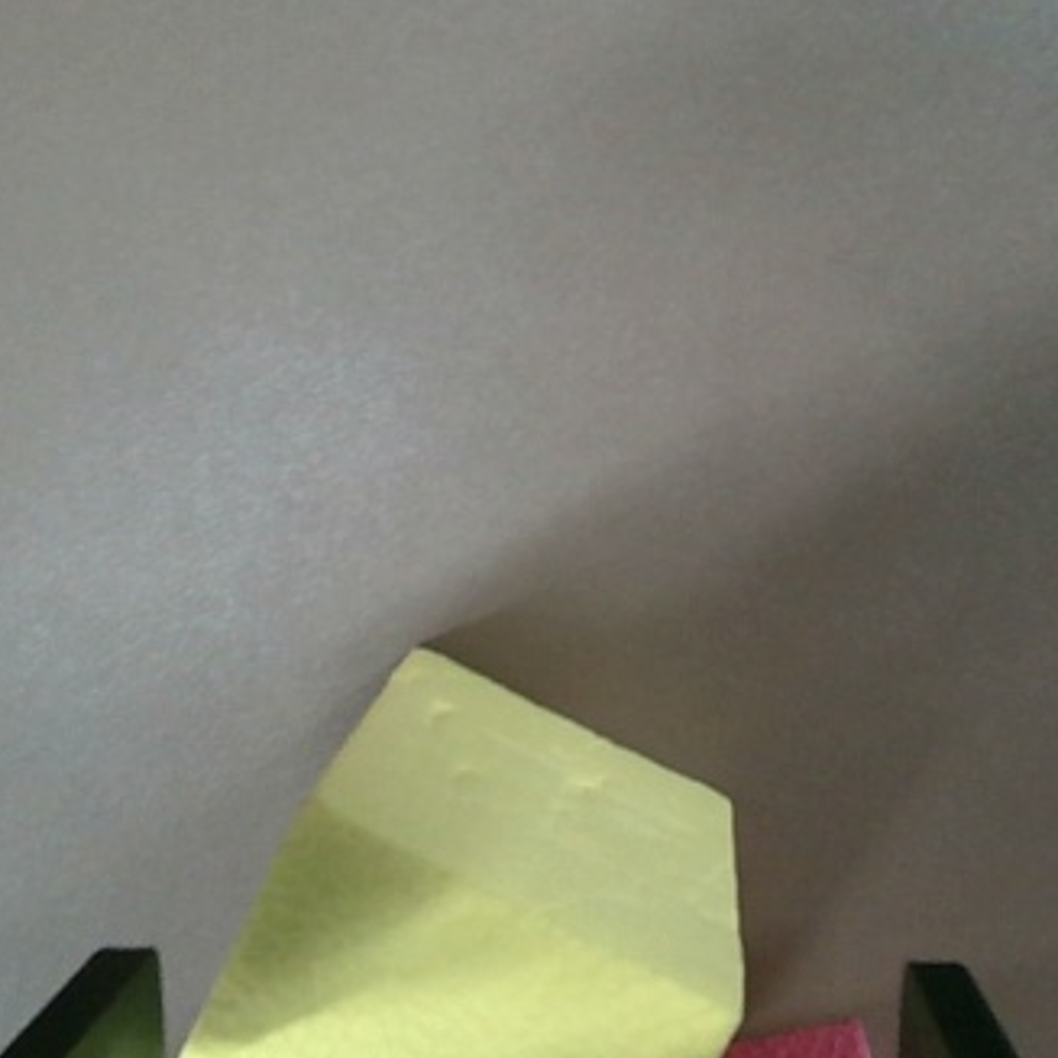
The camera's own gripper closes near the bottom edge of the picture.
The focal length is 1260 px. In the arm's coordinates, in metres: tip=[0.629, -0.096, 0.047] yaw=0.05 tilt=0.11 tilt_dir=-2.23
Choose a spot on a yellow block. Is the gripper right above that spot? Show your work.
Yellow block: at (493, 1024)
Where the gripper would land: (533, 1025)
Gap right in the picture ≈ -0.003 m
Gap up in the picture ≈ 0.005 m
Picture right, in the arm's axes = (cos(yaw), sin(yaw)) = (cos(0.05), sin(0.05)) = (0.999, 0.050)
Picture up, in the arm's axes = (-sin(yaw), cos(yaw)) = (-0.050, 0.999)
Move = gap right * picture right + gap up * picture up = -0.003 * (0.999, 0.050) + 0.005 * (-0.050, 0.999) = (-0.003, 0.005) m
Target = tip + move = (0.629, -0.096) + (-0.003, 0.005) = (0.626, -0.091) m
Distance to move = sqrt((-0.003)^2 + 0.005^2) = 0.006 m
Lined up (within 0.02 m)? 0.006 < 0.02, so yes
